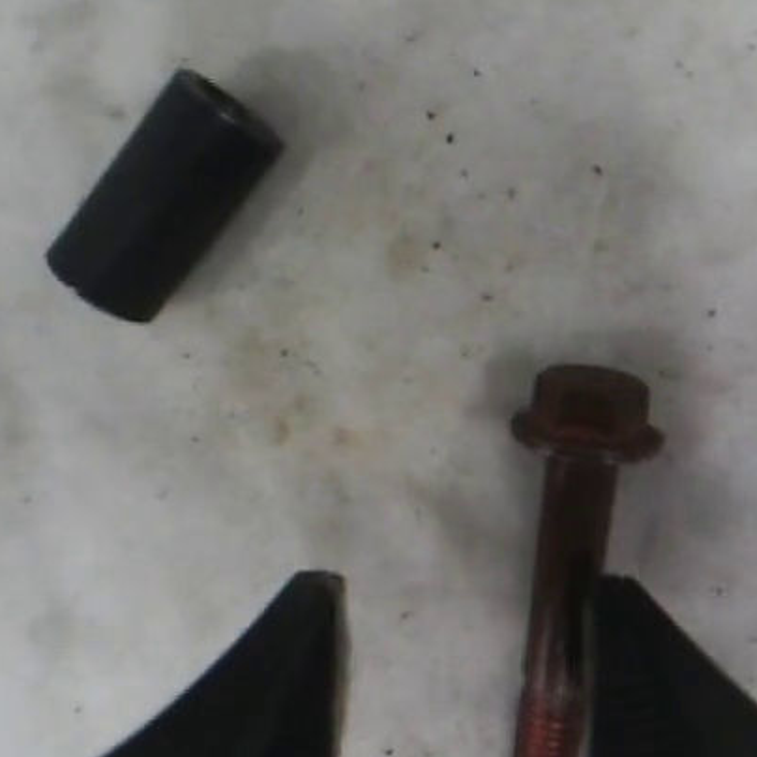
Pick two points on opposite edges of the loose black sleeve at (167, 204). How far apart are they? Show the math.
Physical span: about 1.7 cm
Edges: (111, 164), (216, 239)
Span in pixels = sqrt((216 - 111)^2 + (239 - 164)^2) = 129 px
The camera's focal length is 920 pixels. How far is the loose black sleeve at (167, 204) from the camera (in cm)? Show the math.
Depth = focal length * physical span / span in pixels = 920 * 1.7 / 129 = 12.1 cm
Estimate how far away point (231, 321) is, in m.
0.148
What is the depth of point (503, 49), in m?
0.134
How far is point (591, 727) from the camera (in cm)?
11.1
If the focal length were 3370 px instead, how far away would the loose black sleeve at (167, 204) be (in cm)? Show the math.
Depth = focal length * physical span / span in pixels = 3370 * 1.7 / 129 = 44.4 cm
